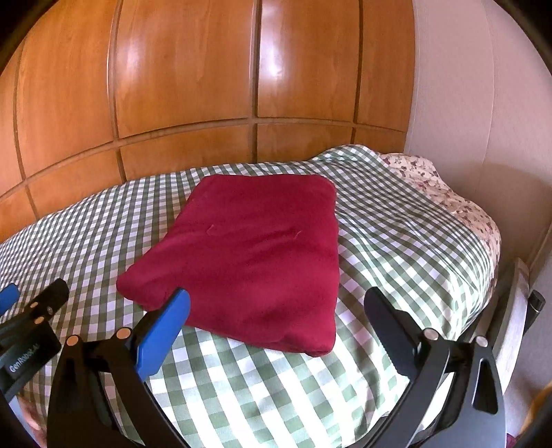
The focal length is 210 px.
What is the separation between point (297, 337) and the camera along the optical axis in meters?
0.141

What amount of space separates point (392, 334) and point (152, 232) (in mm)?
353

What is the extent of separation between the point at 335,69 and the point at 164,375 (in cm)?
82.1

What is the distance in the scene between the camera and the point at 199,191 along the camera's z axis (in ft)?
0.947

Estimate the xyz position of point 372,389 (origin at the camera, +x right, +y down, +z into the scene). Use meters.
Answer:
(0.094, 0.151, 0.145)

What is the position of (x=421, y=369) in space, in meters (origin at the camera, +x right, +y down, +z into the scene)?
(0.049, 0.046, 0.046)

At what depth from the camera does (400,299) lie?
0.225 metres

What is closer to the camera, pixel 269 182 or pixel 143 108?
pixel 269 182

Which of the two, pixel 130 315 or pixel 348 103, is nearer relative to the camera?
pixel 130 315

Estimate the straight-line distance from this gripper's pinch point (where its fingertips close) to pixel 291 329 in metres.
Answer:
0.040

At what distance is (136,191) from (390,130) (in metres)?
0.963

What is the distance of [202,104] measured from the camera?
46.4 centimetres

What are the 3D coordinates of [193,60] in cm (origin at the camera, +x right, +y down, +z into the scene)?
(-20.6, -43.5, 37.9)

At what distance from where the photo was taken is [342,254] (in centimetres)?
27.9

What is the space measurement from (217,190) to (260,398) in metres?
0.258

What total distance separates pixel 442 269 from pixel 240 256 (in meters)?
0.293

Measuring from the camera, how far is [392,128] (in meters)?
0.748

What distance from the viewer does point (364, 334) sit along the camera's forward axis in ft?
0.613

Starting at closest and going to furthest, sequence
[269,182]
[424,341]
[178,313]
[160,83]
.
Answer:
[424,341]
[178,313]
[269,182]
[160,83]

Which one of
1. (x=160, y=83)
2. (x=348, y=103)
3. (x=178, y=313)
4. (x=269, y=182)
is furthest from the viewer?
(x=348, y=103)

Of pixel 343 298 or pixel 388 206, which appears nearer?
pixel 343 298

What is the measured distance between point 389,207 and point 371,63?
1.910 feet

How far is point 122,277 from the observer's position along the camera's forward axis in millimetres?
162

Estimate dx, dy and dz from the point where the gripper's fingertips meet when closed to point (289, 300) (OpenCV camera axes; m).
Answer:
(0.011, 0.019, 0.033)

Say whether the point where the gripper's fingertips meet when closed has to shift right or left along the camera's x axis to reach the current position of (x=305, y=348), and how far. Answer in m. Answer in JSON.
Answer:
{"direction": "right", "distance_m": 0.023}

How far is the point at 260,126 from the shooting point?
22.15 inches

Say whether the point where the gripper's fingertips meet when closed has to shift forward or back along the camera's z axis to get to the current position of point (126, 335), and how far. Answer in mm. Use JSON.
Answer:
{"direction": "back", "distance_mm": 67}
